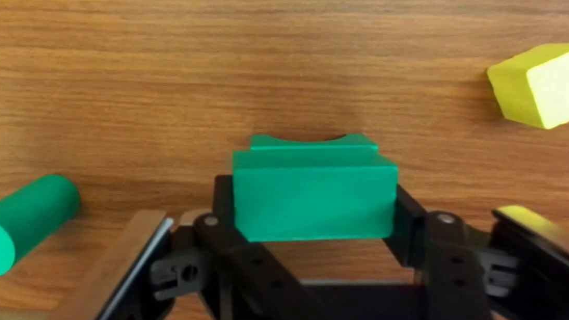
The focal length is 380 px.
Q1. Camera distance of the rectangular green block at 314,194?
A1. It's roughly 15 cm from the lens.

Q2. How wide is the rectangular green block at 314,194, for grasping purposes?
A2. Best guess: 4 cm.

